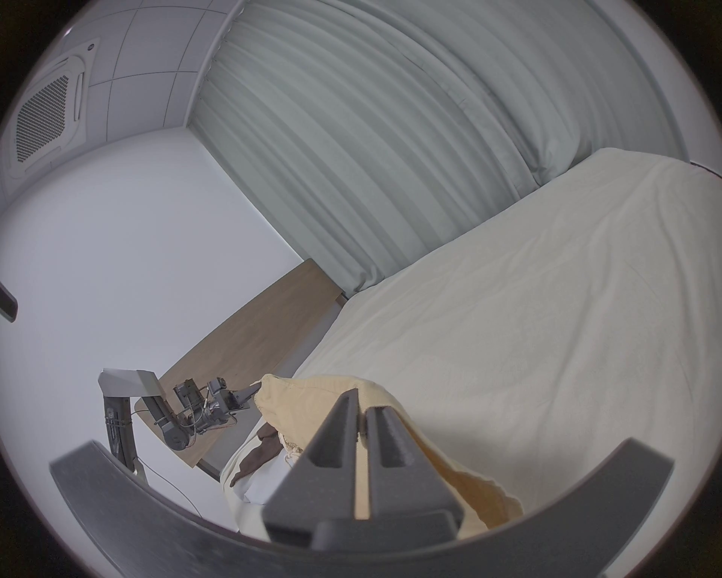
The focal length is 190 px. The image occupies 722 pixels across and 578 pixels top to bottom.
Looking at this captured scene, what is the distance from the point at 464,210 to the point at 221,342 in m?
1.483

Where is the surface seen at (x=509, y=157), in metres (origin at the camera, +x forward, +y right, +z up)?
(0.670, 0.710, 0.628)

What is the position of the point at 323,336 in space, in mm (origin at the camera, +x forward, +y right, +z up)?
(1325, -256, -324)

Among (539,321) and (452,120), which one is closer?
(539,321)

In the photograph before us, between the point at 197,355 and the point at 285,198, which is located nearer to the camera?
the point at 197,355

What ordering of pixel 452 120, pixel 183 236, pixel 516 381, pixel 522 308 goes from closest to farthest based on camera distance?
1. pixel 516 381
2. pixel 522 308
3. pixel 452 120
4. pixel 183 236

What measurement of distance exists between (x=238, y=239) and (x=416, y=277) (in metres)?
1.254

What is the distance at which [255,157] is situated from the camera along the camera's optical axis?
1191mm

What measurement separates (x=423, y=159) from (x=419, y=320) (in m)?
0.829

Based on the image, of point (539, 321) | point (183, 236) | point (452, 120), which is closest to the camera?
point (539, 321)

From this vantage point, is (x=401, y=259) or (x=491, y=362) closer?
(x=491, y=362)

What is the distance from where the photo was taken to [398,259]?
50.85 inches

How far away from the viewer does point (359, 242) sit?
4.292 ft

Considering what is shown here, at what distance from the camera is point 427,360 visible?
1.462 ft

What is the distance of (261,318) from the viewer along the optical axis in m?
1.088

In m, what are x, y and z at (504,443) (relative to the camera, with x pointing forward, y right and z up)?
(0.181, 0.195, -0.207)

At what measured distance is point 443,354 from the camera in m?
0.421

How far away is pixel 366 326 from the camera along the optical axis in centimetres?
88.5

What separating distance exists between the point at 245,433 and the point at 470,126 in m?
1.854

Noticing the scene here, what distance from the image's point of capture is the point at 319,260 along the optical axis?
4.833 ft

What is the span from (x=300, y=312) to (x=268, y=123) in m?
1.365

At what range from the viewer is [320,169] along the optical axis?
113.9 cm

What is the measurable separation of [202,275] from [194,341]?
1.346 feet
